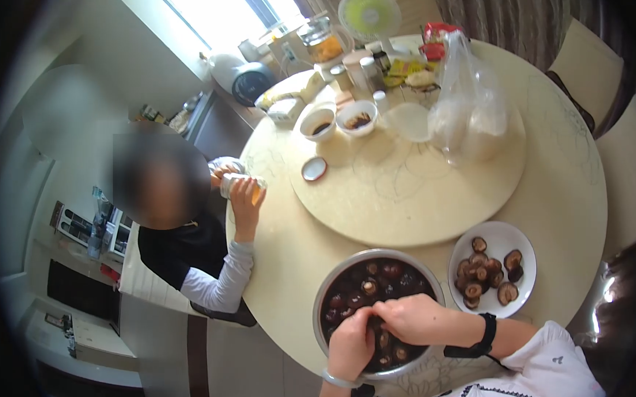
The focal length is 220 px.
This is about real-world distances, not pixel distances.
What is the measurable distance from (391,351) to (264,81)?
1.20 m

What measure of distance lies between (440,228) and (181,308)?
3.614 feet

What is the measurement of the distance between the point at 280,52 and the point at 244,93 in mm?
307

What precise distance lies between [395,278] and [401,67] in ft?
2.02

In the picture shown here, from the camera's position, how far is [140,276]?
76.1 cm

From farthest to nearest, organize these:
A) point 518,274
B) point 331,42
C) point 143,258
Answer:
point 331,42 → point 143,258 → point 518,274

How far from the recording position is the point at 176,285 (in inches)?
21.77

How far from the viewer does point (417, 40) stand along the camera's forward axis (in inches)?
27.28

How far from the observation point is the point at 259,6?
1.12 meters

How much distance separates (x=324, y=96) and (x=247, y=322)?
916 millimetres

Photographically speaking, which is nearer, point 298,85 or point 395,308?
point 395,308

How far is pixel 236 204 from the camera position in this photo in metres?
0.54

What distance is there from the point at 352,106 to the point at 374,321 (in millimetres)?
515

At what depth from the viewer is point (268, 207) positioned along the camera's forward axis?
65.4cm

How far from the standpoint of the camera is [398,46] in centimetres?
70.8

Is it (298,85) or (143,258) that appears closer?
(143,258)

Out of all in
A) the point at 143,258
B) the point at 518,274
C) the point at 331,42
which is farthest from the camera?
the point at 331,42

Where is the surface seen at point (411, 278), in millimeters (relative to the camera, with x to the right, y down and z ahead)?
(157, 136, 340)

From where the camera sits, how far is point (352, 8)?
0.53 meters

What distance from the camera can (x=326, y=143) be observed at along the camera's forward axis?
0.59 meters

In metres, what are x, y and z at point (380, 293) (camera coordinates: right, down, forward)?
(0.107, 0.165, 0.353)

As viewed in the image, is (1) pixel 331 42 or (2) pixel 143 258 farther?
(1) pixel 331 42

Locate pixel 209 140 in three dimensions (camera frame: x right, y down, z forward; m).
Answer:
(-0.597, -0.319, 1.099)
